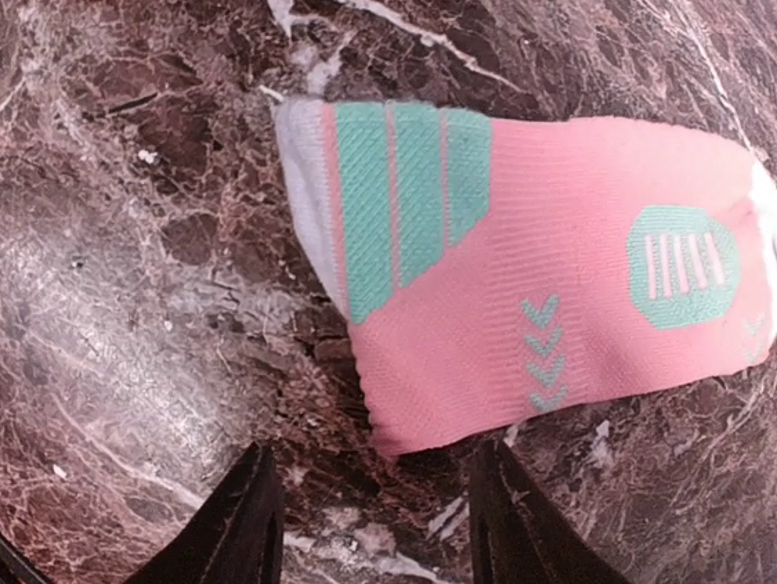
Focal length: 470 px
Would lining up on the sock at 517,271 mean heading right?

yes

Which direction along the image's vertical axis must the gripper shift to point at the sock at 517,271?

up

how far do the fingers have to go forward to get to the sock at 517,271
Use centimetres.

4.9

